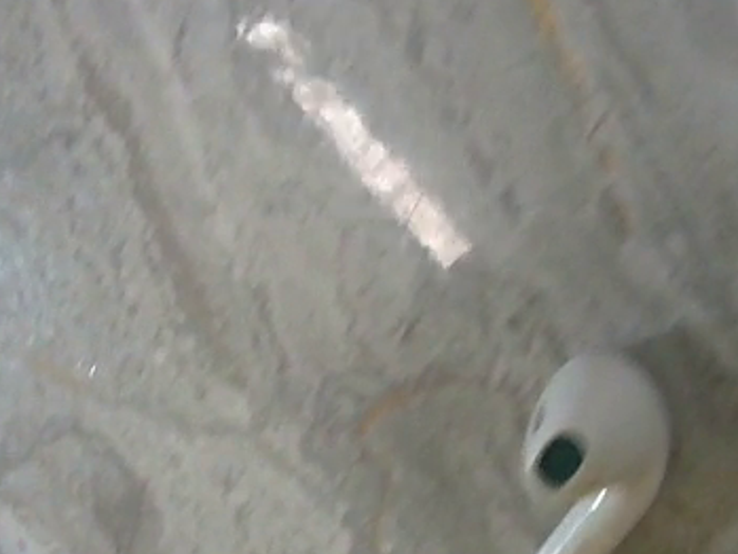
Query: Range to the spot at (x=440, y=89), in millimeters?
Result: 87 mm.
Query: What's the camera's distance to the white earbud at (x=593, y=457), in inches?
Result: 3.3 in.
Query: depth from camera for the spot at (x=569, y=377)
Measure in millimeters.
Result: 87 mm.
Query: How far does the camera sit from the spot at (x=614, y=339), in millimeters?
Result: 86 mm.
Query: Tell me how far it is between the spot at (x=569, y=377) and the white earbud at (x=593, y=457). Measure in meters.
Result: 0.009 m.
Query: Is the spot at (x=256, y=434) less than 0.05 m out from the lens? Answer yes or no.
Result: No.
